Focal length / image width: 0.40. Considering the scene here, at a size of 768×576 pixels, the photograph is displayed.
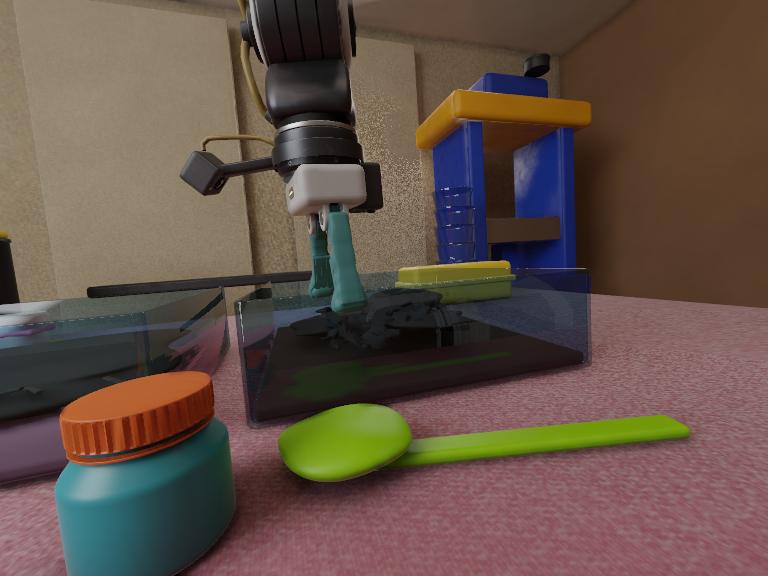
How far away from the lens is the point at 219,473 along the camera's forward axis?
0.638ft

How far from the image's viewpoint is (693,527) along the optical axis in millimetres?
181

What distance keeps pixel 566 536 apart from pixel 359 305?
0.582ft

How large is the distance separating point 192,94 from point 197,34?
0.291m

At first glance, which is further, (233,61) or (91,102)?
(233,61)

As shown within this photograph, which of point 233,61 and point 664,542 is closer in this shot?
point 664,542

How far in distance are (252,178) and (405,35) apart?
1.287m

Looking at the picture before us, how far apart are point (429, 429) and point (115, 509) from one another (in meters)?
0.227

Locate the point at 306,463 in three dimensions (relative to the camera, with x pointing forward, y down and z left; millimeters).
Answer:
(221, 118, 52)

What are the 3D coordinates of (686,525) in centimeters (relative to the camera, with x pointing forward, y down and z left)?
(18.3, 13.2, -16.9)

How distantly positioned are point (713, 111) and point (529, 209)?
0.901 m

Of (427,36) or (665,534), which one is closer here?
(665,534)

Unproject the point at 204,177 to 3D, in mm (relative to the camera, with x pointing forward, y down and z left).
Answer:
(233, -79, 128)

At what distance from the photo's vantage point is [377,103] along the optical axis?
1892 mm

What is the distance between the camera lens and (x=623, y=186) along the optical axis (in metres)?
2.000

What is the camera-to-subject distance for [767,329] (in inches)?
21.50

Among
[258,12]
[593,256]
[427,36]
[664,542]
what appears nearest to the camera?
[664,542]

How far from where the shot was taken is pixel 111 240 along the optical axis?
154.9 centimetres

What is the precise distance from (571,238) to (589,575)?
68.77 inches

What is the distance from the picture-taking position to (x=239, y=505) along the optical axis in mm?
223

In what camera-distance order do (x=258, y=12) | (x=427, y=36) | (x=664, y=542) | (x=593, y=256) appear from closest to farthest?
(x=664, y=542) < (x=258, y=12) < (x=427, y=36) < (x=593, y=256)

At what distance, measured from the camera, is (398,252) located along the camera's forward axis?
1.984 meters

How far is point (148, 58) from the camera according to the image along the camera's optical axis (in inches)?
61.08
